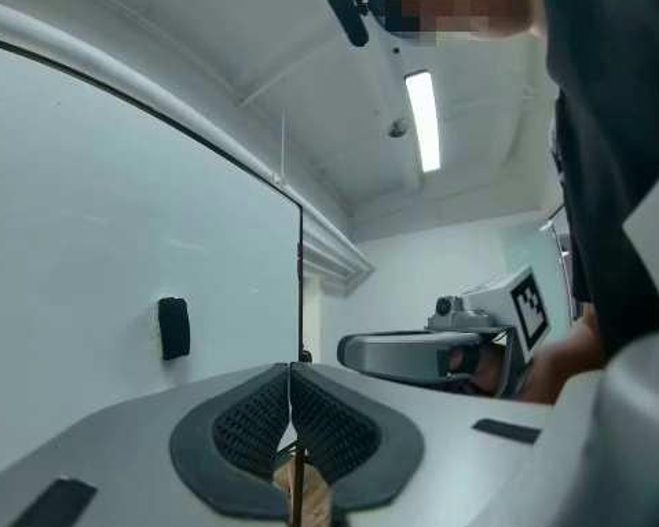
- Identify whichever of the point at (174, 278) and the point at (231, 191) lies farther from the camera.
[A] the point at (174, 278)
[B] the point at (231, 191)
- B
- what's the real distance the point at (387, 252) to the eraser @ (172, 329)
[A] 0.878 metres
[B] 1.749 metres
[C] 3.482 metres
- C
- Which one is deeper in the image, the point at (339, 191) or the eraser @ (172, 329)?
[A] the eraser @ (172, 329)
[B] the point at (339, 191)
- B
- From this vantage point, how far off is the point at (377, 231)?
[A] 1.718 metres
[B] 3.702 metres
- B
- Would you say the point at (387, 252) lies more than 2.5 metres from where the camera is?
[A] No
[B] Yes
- B
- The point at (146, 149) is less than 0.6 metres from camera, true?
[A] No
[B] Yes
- B
